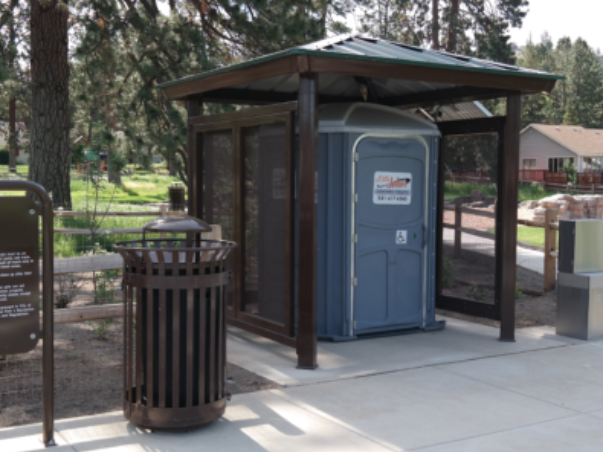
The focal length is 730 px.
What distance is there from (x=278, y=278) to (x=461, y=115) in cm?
359

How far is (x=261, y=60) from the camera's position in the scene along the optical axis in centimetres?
632

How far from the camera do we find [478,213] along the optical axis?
1030 centimetres

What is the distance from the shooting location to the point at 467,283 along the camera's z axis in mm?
10475

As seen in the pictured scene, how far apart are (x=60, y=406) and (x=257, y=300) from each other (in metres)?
2.67

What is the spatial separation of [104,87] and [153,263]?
38.8 ft

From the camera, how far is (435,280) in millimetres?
8650

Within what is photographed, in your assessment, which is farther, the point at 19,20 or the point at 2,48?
the point at 19,20

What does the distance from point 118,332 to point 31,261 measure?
362 cm

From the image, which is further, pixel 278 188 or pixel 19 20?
pixel 19 20

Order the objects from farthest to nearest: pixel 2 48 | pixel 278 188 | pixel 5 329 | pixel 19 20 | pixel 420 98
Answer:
1. pixel 19 20
2. pixel 2 48
3. pixel 420 98
4. pixel 278 188
5. pixel 5 329

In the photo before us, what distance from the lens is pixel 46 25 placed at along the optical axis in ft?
44.8

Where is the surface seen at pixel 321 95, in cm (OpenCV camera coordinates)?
(25, -161, 903)

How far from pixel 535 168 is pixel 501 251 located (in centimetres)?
5253

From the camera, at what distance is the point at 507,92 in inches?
292

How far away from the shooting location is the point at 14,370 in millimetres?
6208

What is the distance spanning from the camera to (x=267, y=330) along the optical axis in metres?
7.12

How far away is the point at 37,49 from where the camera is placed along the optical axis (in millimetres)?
13679

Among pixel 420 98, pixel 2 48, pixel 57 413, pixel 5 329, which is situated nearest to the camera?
pixel 5 329

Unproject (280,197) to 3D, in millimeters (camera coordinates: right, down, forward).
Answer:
(-206, -273, 7072)

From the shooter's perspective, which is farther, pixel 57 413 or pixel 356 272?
pixel 356 272

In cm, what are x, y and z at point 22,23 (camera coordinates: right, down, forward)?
(-598, -433, 1571)

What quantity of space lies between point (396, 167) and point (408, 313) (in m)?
1.57
